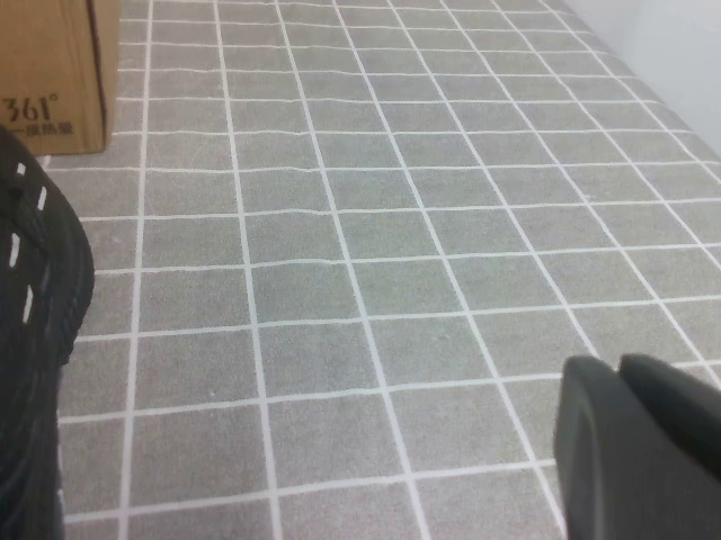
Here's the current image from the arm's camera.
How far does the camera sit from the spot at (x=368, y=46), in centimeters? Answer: 50.1 centimeters
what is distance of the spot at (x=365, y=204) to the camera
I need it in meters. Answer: 0.358 meters
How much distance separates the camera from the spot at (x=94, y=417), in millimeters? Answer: 244 millimeters
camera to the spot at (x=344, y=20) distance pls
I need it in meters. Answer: 0.529 meters
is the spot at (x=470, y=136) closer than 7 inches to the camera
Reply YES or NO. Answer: NO
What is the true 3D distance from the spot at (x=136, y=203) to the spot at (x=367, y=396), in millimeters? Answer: 157 millimeters
